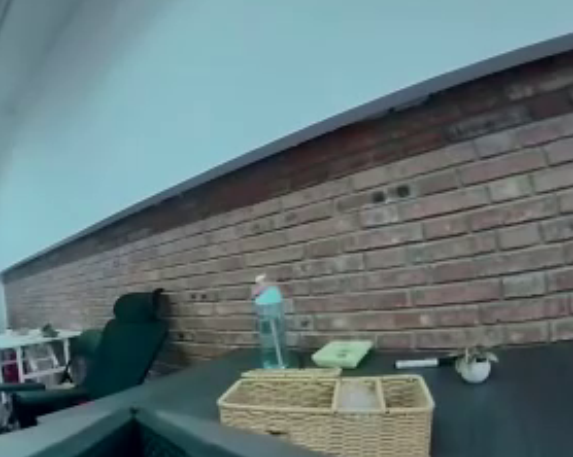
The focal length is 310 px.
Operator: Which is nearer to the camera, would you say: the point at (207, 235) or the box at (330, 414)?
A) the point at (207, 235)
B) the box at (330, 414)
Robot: B)
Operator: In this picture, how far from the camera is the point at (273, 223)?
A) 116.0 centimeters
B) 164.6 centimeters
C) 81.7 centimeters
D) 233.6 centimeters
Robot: A)
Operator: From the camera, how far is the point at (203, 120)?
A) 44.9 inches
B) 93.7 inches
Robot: A)
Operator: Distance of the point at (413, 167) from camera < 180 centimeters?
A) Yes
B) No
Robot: A)
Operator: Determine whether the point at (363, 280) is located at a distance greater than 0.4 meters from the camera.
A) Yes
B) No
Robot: A)
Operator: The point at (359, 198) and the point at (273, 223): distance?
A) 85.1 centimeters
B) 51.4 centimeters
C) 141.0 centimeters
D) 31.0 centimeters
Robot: D)
